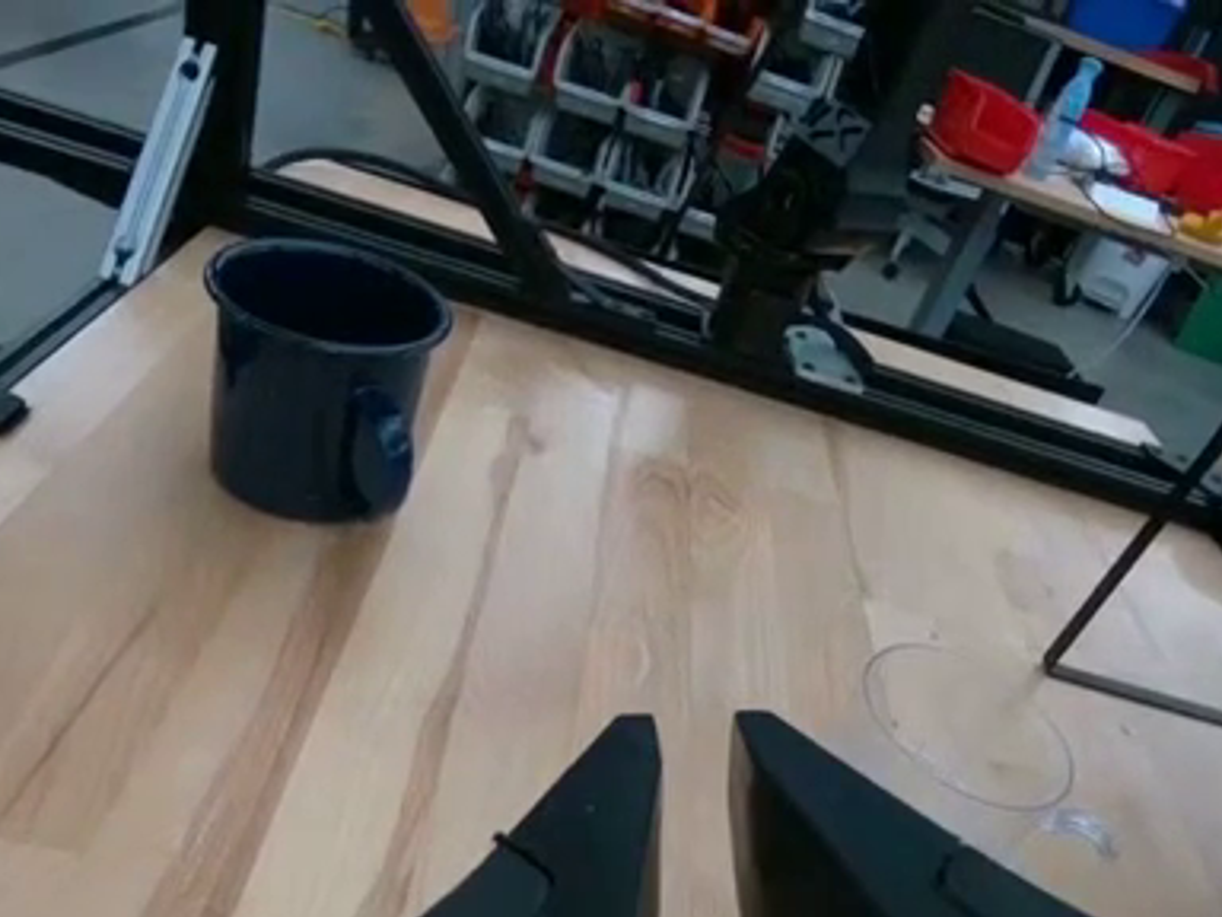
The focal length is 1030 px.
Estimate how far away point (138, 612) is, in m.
0.38
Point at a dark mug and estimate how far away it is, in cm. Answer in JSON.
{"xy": [348, 377], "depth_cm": 40.0}
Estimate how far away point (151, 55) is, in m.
3.40
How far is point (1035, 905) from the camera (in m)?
0.06
